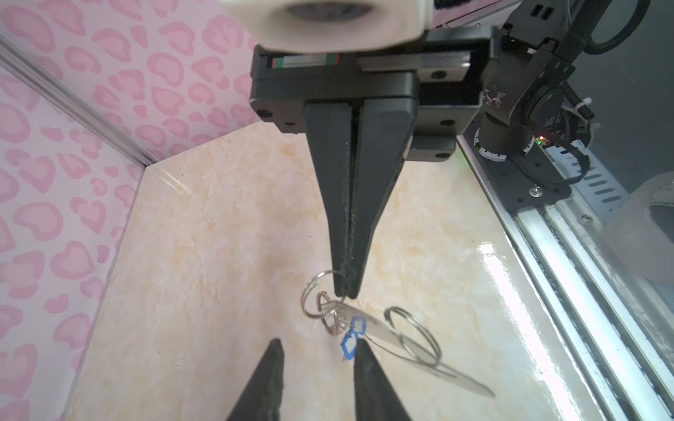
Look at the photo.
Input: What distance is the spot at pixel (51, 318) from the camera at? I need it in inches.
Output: About 16.5 inches from the camera.
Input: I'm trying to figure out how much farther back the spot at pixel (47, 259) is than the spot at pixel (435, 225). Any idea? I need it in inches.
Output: 2.3 inches more distance.
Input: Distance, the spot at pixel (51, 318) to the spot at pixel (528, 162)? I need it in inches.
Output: They're about 31.7 inches apart.
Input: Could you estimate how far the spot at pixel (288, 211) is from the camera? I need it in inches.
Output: Close to 17.8 inches.
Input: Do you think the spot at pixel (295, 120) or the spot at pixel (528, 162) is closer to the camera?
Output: The spot at pixel (295, 120) is closer to the camera.
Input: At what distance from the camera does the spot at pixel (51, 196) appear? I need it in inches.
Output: 17.9 inches or so.
